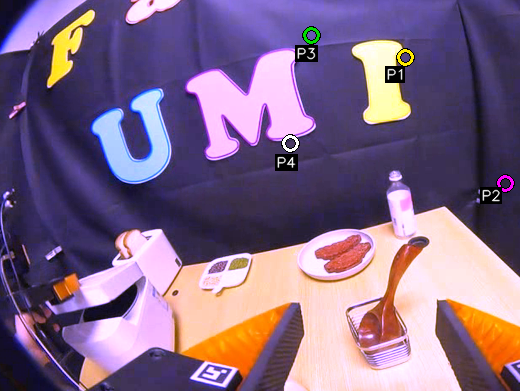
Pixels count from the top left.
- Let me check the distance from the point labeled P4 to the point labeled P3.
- That's roughly 387 mm.
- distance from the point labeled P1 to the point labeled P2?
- Best guess: 582 mm.
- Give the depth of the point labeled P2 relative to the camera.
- Around 598 mm.
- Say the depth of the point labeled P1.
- Its depth is about 657 mm.
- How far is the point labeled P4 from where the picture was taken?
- Close to 802 mm.
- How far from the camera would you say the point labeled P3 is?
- That's 684 mm.
